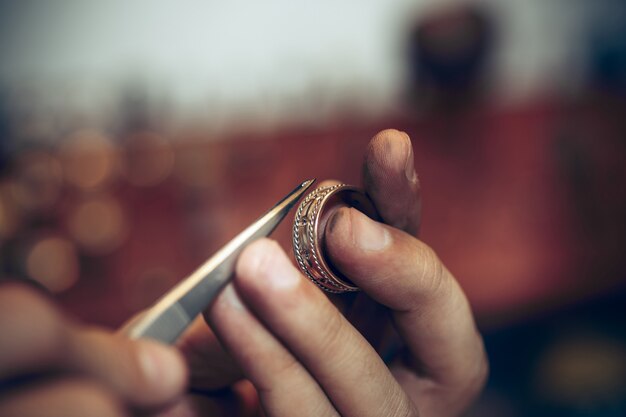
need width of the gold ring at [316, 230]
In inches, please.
0.8 inches
